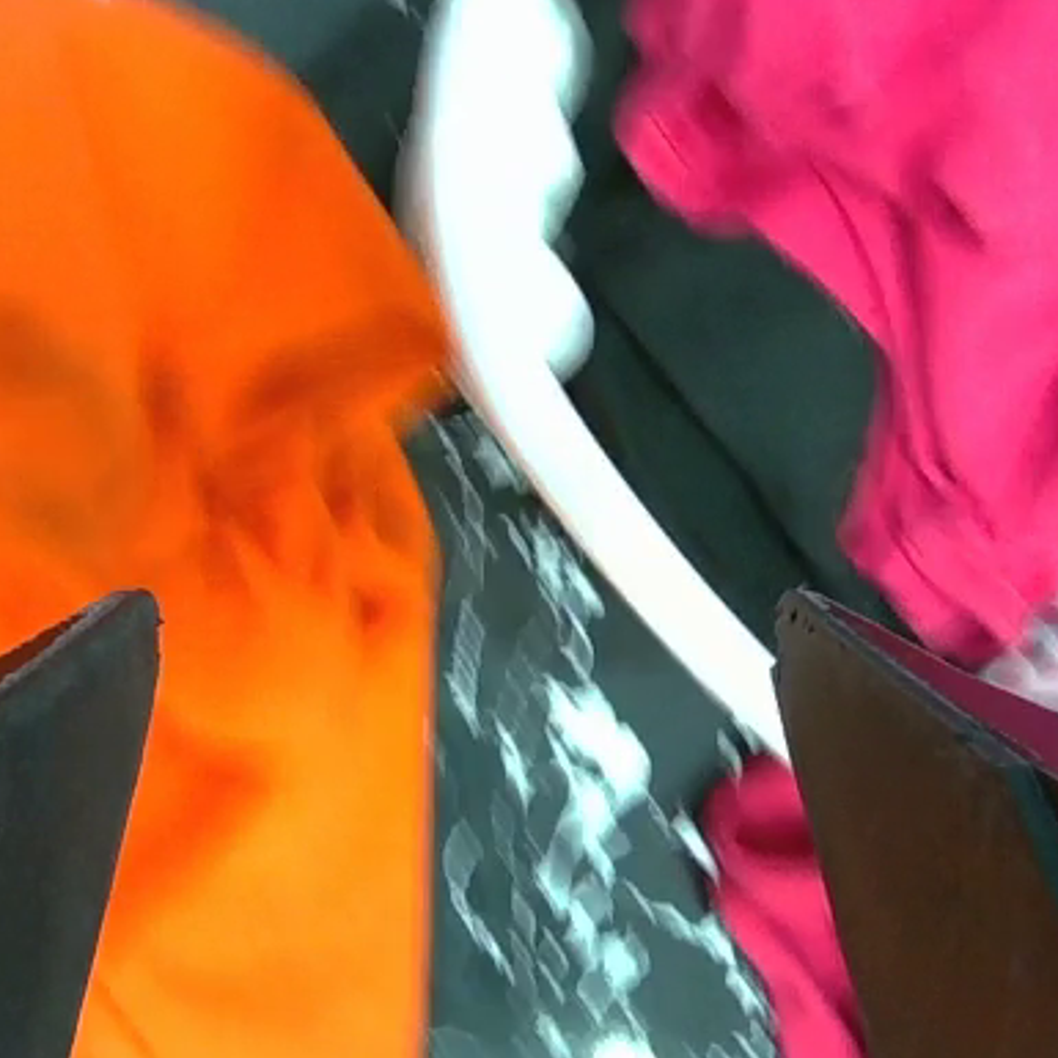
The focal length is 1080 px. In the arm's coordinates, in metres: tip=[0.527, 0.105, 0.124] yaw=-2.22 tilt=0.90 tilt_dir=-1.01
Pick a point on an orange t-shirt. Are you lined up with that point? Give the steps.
Orange t-shirt: at (1, 306)
Going straight down, the gripper lands at: (343, 574)
Error right in the picture ~ -0.058 m
Error up in the picture ~ 0.043 m
Picture right, in the arm's axes = (cos(yaw), sin(yaw)) = (cos(-2.22), sin(-2.22)) = (-0.605, -0.797)
Picture up, in the arm's axes = (-sin(yaw), cos(yaw)) = (0.797, -0.605)
Move = error right * picture right + error up * picture up = -0.058 * (-0.605, -0.797) + 0.043 * (0.797, -0.605) = (0.069, 0.020) m
Goal = tip + move = (0.527, 0.105) + (0.069, 0.020) = (0.596, 0.125) m
Length of the move = sqrt(0.069**2 + 0.020**2) = 0.072 m
Lined up (within 0.02 m)? 0.072 >= 0.02, so no
